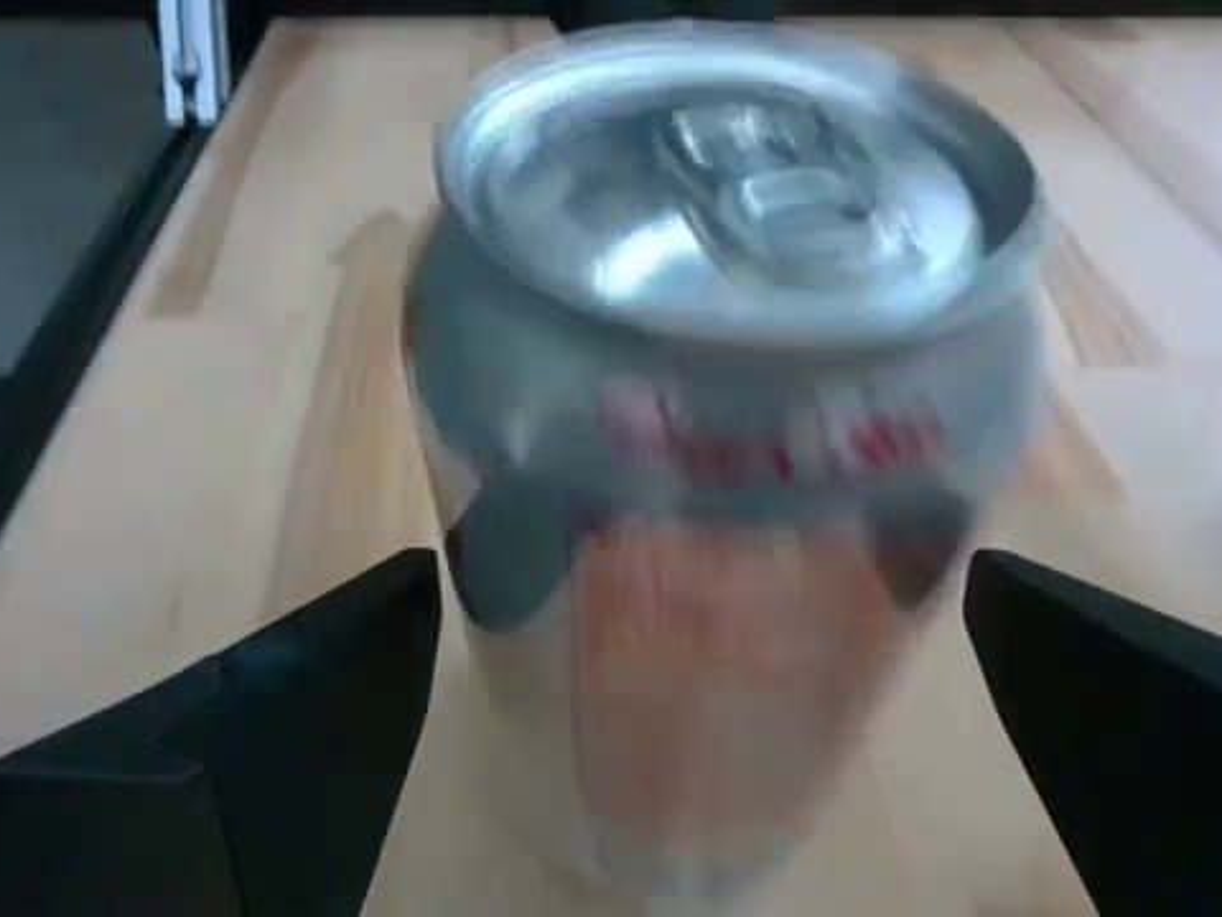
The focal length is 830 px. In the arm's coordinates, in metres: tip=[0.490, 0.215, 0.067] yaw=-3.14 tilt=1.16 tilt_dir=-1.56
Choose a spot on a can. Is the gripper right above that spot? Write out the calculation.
Can: pixel (714, 383)
Going straight down, the gripper lands at: (724, 591)
Gap right in the picture ≈ -0.004 m
Gap up in the picture ≈ -0.012 m, after correcting for the viewing angle (in raw pixels, the point is above the landing spot)
Picture right, in the arm's axes = (cos(yaw), sin(yaw)) = (cos(-3.14), sin(-3.14)) = (-1.000, -0.002)
Picture up, in the arm's axes = (-sin(yaw), cos(yaw)) = (0.002, -1.000)
Move = gap right × picture right + gap up × picture up = -0.004 × (-1.000, -0.002) + (-0.012) × (0.002, -1.000) = (0.004, 0.012) m
Goal = tip + move = (0.490, 0.215) + (0.004, 0.012) = (0.494, 0.227) m
Length of the move = √(0.004² + 0.012²) = 0.013 m
Lined up (within 0.02 m)? 0.013 < 0.02, so yes
